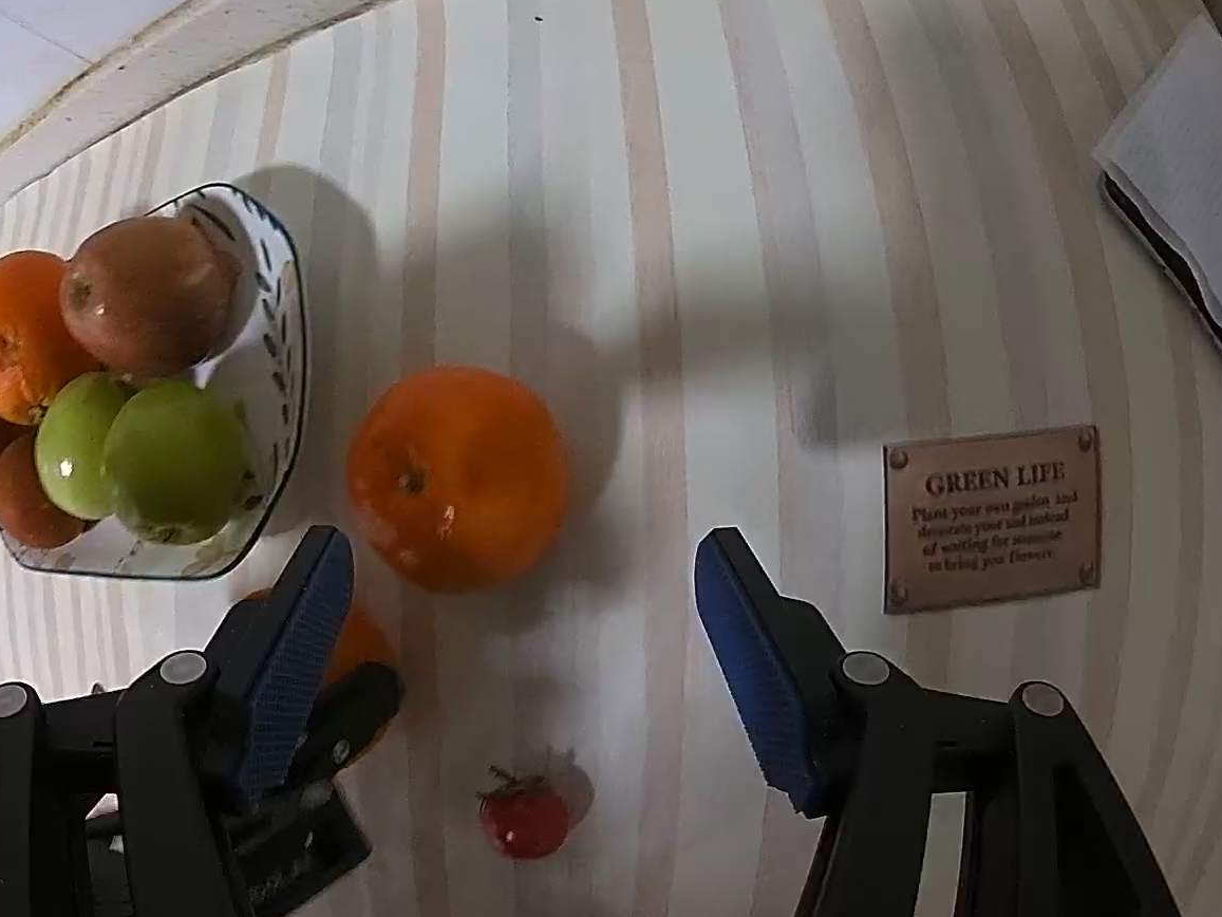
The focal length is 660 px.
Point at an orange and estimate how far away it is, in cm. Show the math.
Location: (458, 461)
Edges: (421, 372), (497, 584)
Size in pixels = √((497 − 421)² + (584 − 372)²) = 225 px
True size ≈ 5.9 cm
Distance = focal length × true size ÷ size in pixels = 660 × 5.9 ÷ 225 = 17.3 cm
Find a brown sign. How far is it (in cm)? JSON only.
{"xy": [992, 518], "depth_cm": 14.7}
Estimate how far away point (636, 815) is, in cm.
16.9
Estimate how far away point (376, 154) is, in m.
0.245
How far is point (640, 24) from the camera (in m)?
0.212
